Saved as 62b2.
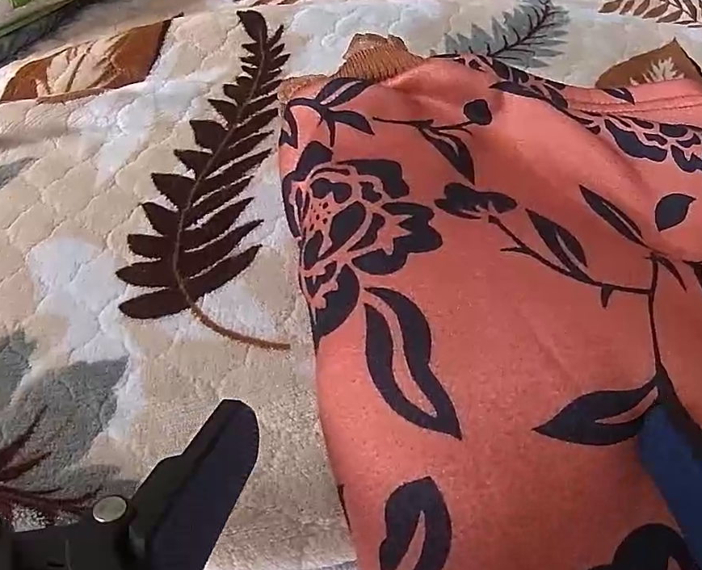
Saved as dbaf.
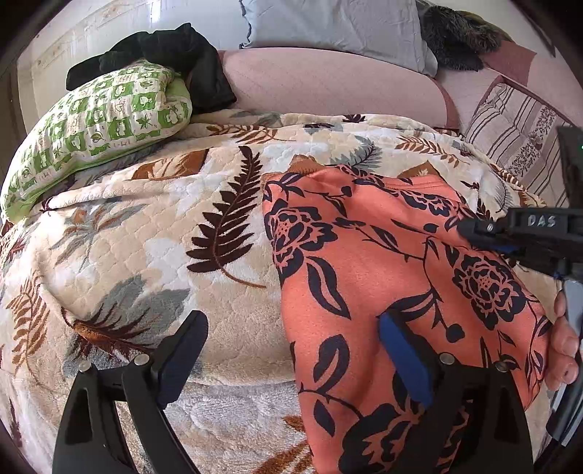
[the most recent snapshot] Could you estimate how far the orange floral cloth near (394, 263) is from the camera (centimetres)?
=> 12.0 cm
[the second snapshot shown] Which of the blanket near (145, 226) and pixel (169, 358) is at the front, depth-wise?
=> pixel (169, 358)
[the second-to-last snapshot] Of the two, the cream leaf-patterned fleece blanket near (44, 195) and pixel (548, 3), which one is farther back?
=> pixel (548, 3)
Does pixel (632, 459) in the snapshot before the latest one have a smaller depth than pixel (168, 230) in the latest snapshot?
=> yes
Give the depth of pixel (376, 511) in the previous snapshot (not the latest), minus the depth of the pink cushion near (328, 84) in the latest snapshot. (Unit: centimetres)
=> -31.0 cm
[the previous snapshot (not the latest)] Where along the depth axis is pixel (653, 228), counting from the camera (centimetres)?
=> 16.2 cm
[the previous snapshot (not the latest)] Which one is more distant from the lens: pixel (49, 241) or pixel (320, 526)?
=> pixel (49, 241)
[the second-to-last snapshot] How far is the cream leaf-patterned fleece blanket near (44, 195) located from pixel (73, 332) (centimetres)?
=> 9.1 cm
